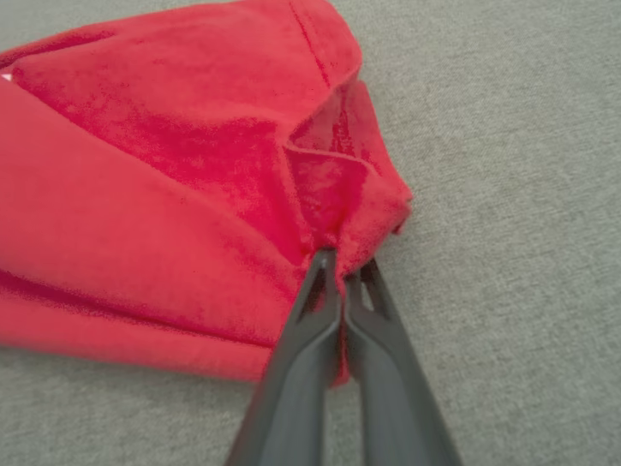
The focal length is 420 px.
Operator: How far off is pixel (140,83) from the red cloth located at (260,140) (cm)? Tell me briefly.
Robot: About 6.2 centimeters apart.
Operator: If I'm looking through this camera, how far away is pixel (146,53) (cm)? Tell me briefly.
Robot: Approximately 17.0 centimeters.
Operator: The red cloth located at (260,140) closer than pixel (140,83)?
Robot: Yep.
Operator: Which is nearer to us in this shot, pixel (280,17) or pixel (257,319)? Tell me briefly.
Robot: Pixel (257,319) is closest.
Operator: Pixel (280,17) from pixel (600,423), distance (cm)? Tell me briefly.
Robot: Estimated: 18.2 centimeters.
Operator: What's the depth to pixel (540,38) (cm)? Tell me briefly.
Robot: I'd estimate 18.3 centimeters.
